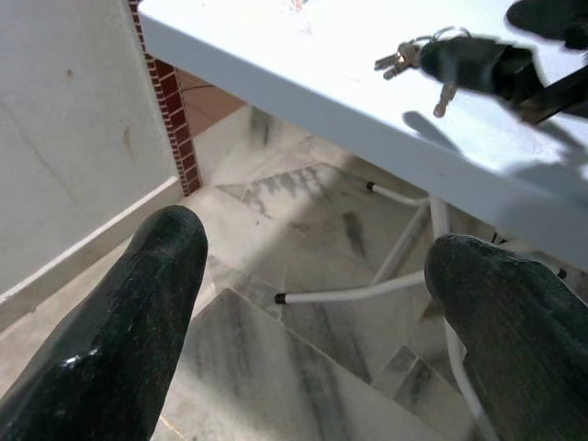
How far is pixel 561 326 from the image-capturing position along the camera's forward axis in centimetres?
6.1

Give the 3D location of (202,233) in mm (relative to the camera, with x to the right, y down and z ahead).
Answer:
(-24, 4, 99)

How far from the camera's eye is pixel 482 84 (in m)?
0.186

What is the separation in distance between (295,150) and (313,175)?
0.448 ft

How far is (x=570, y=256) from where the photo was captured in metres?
0.231

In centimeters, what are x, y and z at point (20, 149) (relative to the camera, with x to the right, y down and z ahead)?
(-52.7, -13.3, 71.7)

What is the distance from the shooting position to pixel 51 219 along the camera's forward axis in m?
0.840

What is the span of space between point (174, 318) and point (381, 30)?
335mm

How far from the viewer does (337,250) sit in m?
1.031

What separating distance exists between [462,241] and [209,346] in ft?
2.850

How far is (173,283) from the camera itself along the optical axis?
7.7cm

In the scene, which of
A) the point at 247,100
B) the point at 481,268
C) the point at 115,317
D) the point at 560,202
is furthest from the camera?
the point at 247,100

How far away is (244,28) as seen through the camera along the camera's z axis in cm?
32.7

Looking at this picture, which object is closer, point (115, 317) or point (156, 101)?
point (115, 317)

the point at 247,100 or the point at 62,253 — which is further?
the point at 62,253

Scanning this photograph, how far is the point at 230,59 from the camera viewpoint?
12.09 inches

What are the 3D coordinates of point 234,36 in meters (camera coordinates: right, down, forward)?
(-0.052, -0.155, 0.318)

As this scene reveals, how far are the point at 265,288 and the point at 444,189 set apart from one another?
0.750 meters

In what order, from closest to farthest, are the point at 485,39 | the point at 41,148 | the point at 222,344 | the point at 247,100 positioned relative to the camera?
the point at 485,39 < the point at 247,100 < the point at 41,148 < the point at 222,344

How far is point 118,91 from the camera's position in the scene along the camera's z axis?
2.680ft

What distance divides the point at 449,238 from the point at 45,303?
1.055 meters

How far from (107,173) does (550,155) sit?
89.8cm

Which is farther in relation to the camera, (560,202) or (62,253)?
(62,253)
